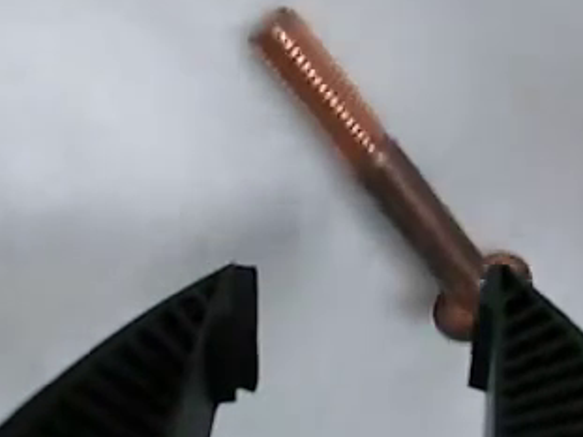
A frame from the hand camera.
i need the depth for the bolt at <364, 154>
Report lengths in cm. About 15.0 cm.
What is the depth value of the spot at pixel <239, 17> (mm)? About 139 mm.
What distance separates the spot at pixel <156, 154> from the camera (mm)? About 152 mm.
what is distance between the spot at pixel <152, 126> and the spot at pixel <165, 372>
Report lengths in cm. About 5.3 cm.
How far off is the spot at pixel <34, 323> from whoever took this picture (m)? About 0.170 m.
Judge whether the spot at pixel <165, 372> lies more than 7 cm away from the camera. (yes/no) Yes.
